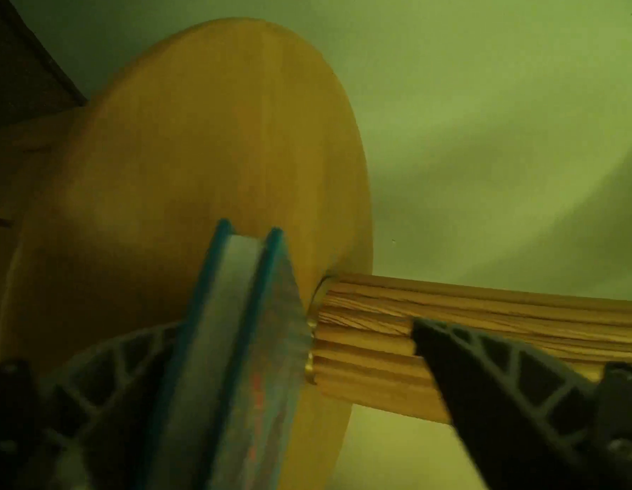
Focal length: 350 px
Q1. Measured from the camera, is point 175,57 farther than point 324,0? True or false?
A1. False

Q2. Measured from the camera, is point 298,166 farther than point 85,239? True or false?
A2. True

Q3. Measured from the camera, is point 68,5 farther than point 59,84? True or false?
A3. False

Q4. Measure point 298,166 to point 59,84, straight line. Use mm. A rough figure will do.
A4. 682 mm

